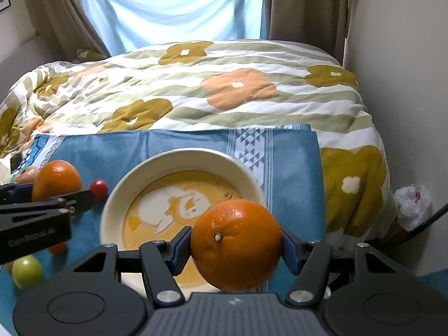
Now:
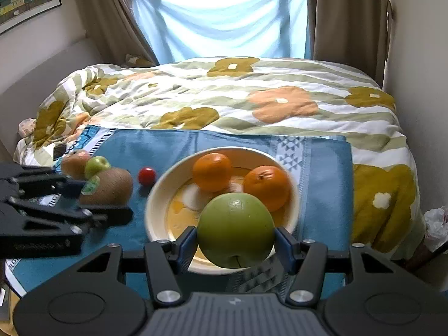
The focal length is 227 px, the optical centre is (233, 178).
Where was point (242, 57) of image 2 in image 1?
[195, 42]
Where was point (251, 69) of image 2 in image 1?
[205, 54]
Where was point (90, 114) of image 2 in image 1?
[43, 117]
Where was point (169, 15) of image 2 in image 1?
[119, 4]
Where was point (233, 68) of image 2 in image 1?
[186, 53]
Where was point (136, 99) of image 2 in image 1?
[87, 96]
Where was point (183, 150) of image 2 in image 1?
[135, 155]
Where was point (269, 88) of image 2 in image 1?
[224, 72]
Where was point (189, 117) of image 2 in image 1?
[142, 110]
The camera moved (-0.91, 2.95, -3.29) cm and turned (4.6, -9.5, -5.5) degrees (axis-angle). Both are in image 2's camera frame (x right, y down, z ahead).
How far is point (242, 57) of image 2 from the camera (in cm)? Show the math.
In image 1: (195, 42)
Lens distortion: too large to triangulate
Estimated depth ≈ 119.6 cm
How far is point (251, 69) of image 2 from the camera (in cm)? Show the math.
In image 1: (205, 54)
Lens distortion: too large to triangulate
Estimated depth ≈ 108.3 cm
